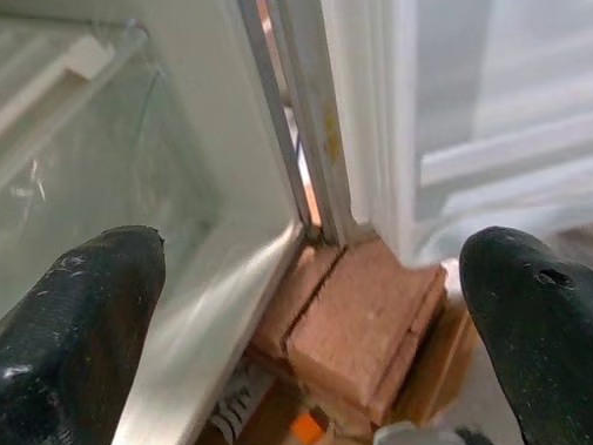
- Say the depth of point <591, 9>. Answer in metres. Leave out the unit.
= 0.336
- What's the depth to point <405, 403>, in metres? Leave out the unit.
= 0.572
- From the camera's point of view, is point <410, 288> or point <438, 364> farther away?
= point <438, 364>
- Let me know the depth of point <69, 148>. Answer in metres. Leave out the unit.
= 0.327
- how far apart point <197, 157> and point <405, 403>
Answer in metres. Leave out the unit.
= 0.375
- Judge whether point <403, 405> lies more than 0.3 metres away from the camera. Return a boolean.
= true
